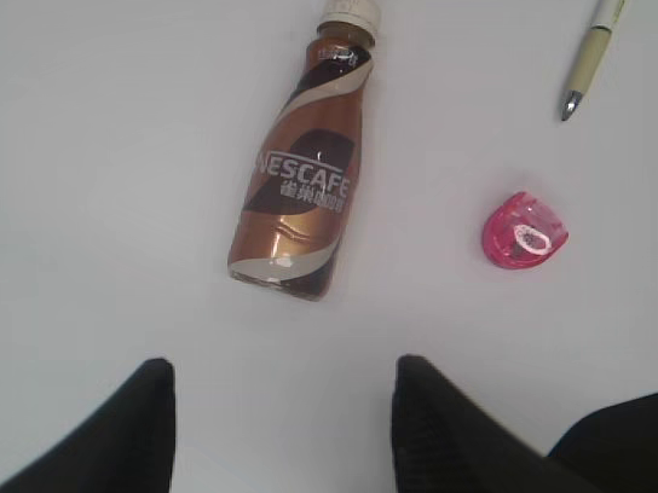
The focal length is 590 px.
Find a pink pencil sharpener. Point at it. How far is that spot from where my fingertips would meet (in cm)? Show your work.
Where the fingertips would meet: at (282, 400), depth: about 12.0 cm
Pink pencil sharpener: at (525, 232), depth: about 32.3 cm
Forward = object depth - fingertip depth = 32.3 - 12.0 = 20.3 cm
Right of the fingertips: about 13.5 cm
Down from the fingertips: about -3.8 cm
Distance = sqrt(forward^2 + right^2 + down^2) = sqrt(20.3^2 + 13.5^2 + (-3.8)^2) = 24.7 cm
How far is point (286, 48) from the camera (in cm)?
36.0
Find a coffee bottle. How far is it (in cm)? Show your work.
Position in the image: (299, 199)
Edge pixels: (271, 129), (359, 154)
Size in the image = sqrt((359 - 271)^2 + (154 - 129)^2) = 91 px
Real size: about 4.8 cm
Depth = focal length * real size / size in the image = 590 * 4.8 / 91 = 31.1 cm
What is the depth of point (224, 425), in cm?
35.0
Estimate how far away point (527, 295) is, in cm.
33.7
